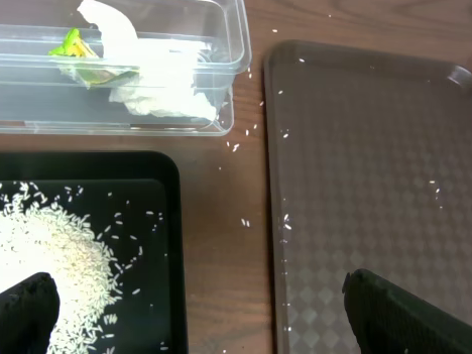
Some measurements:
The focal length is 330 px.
### Need depth of the black tray at <137, 175> from the camera.
31.9 cm

### Looking at the image, how far left or right of the fingertips is the black tray at <137, 175>?
5.9 cm to the left

